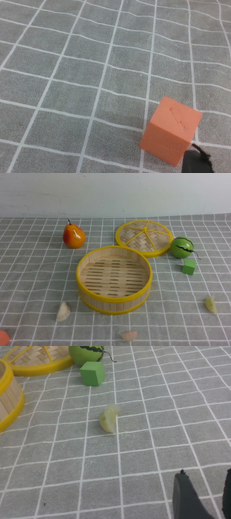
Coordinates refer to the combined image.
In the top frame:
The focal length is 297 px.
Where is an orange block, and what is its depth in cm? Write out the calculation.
Position in the image: (170, 130)
Edge pixels: (157, 157), (184, 105)
Size in pixels = sqrt((184 - 157)**2 + (157 - 105)**2) = 59 px
Real size ~ 4.8 cm
Depth = focal length * real size / size in pixels = 297 * 4.8 / 59 = 24.2 cm
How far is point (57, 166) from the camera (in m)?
0.22
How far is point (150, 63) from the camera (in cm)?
33.6
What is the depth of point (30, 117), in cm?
25.0
